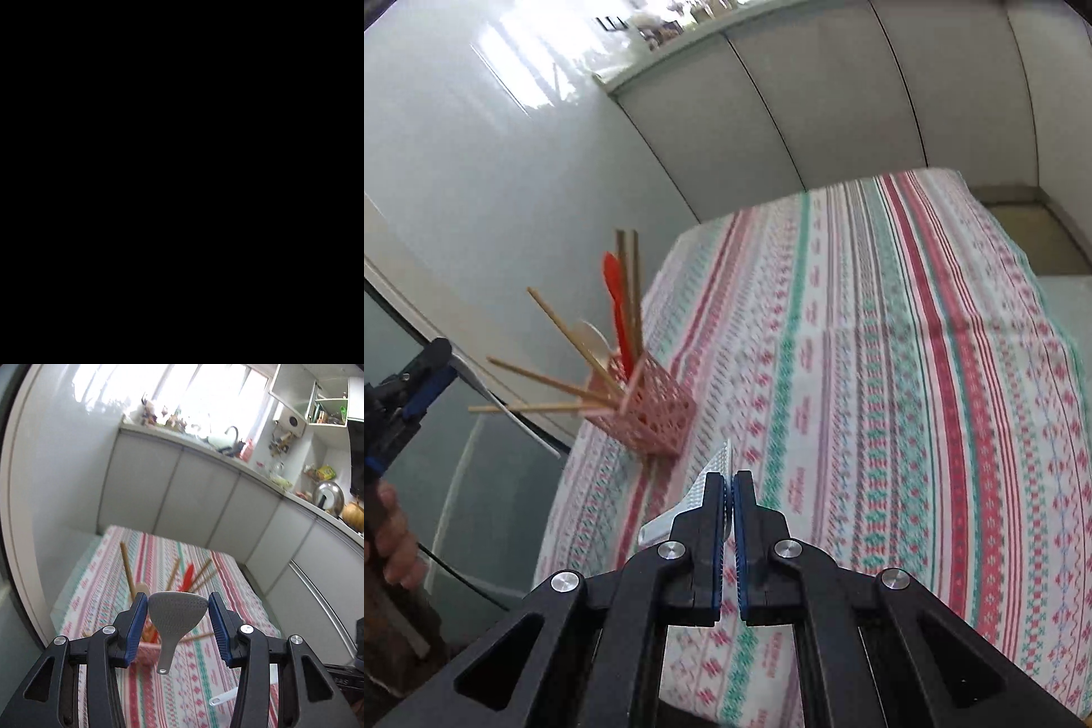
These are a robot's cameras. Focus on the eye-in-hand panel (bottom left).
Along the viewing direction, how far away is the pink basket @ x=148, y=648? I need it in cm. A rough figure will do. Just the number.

23

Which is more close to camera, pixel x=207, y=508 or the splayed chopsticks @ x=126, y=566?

splayed chopsticks @ x=126, y=566

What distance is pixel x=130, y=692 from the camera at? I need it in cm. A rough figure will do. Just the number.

21

